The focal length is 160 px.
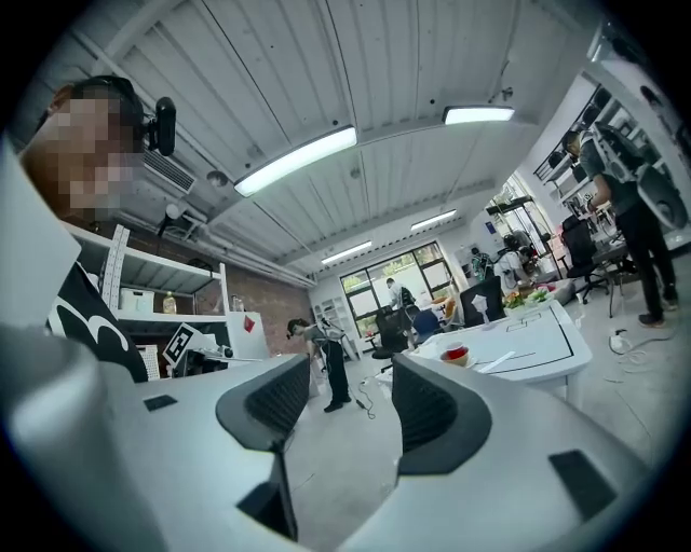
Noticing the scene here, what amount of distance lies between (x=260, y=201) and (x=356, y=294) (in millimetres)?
3166

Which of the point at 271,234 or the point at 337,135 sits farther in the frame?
the point at 271,234

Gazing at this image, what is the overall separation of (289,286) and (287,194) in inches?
103.81

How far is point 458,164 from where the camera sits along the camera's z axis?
2258 mm

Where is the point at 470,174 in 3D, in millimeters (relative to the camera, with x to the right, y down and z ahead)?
(2552, -2107, 2533)

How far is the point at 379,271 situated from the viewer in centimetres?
431.1

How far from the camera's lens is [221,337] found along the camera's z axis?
126.6cm

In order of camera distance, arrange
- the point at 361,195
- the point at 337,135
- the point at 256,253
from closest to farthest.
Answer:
the point at 337,135 → the point at 361,195 → the point at 256,253

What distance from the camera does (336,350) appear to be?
193.0 centimetres

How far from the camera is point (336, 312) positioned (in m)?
4.28

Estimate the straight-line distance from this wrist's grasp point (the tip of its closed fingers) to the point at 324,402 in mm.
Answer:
2771

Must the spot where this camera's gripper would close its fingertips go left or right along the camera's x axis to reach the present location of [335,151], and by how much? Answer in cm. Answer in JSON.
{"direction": "left", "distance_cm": 9.0}

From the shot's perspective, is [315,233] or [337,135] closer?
[337,135]

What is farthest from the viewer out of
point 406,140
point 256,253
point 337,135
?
point 256,253

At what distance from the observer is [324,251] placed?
3.93 m

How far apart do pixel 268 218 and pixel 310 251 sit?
122.7 cm

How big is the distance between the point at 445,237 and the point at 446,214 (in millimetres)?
1217

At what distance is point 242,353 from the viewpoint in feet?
4.56

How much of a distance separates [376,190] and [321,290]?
292.0 cm

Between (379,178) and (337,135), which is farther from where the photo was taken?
(379,178)

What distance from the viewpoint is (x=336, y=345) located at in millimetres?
1947

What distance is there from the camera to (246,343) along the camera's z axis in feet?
4.87

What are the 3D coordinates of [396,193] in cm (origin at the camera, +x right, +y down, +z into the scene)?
(94.0, -153.4, 274.2)

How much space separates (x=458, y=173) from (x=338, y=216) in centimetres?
253.1

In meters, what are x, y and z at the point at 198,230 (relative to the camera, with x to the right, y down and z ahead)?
(-1.819, -0.574, 1.564)

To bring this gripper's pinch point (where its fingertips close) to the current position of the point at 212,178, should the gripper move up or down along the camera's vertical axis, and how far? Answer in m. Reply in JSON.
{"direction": "up", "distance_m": 0.891}

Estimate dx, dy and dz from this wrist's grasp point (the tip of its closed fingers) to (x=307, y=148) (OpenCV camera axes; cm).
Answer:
(-32.4, -115.9, 106.4)
